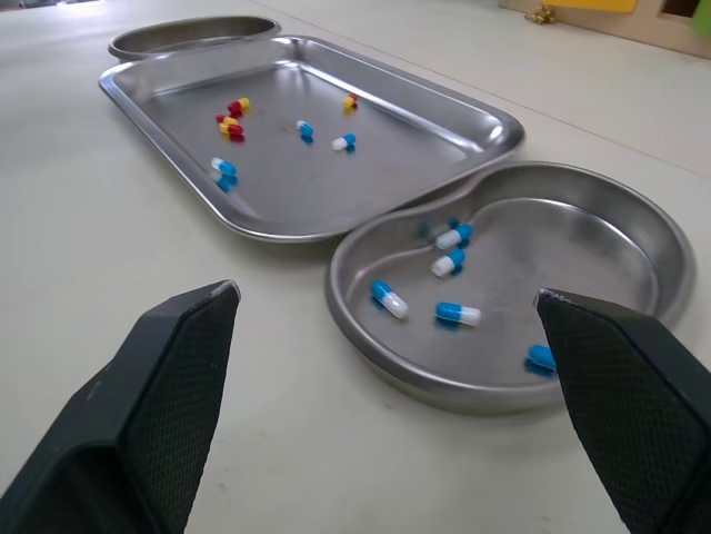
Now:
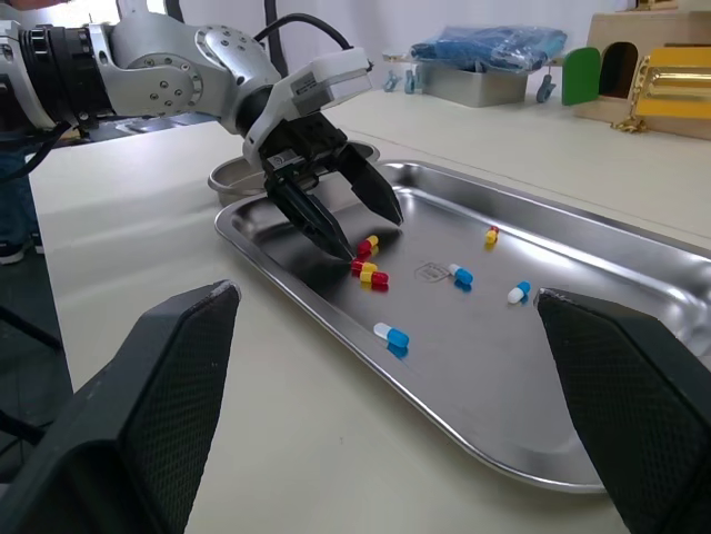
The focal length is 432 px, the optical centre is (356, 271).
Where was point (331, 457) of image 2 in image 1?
[144, 241]
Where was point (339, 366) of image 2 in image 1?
[175, 188]
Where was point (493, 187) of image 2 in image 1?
[361, 59]
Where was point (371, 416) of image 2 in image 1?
[184, 218]
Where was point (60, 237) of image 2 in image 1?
out of view
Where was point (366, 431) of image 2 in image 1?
[176, 227]
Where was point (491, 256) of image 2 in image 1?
[342, 118]
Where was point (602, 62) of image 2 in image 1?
out of view
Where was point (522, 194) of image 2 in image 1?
[382, 65]
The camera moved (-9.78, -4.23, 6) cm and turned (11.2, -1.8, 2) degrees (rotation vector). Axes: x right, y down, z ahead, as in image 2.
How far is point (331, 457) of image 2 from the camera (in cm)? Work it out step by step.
Match in image 1: (144, 241)
Lens distortion: small
With the camera's turn undone = (144, 241) rotated by (-11.2, 1.8, -2) degrees = (160, 333)
Shift in x = 160 - 331 = -171 px
Pixels from centre = 160 - 356 = -196 px
Depth = (focal length * move right - pixels from centre * move ahead) / shift = (432 * (-9.78) - (-196) * 6) / (-171) = (-4224.96 - (-1176)) / (-171) = -3048.96 / (-171) = 17.8 cm
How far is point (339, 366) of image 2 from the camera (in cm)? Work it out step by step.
Match in image 1: (175, 188)
Lens distortion: small
With the camera's turn undone = (175, 188) rotated by (-11.2, 1.8, -2) degrees = (192, 280)
Shift in x = 192 - 339 = -147 px
Pixels from centre = 192 - 356 = -164 px
Depth = (focal length * move right - pixels from centre * move ahead) / shift = (432 * (-9.78) - (-164) * 6) / (-147) = (-4224.96 - (-984)) / (-147) = -3240.96 / (-147) = 22.0 cm
